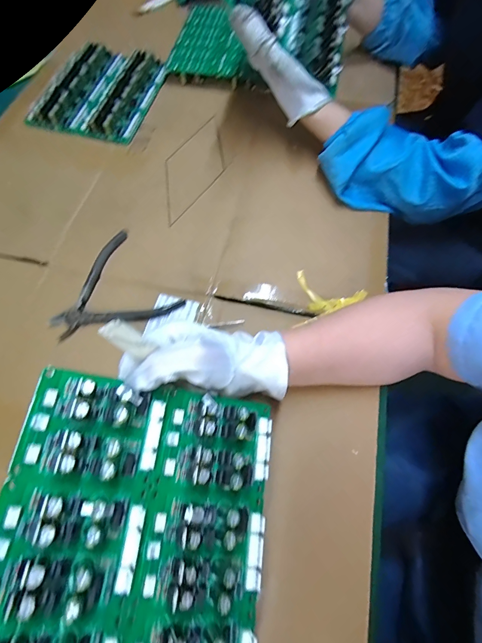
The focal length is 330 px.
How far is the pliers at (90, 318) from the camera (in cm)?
39.1
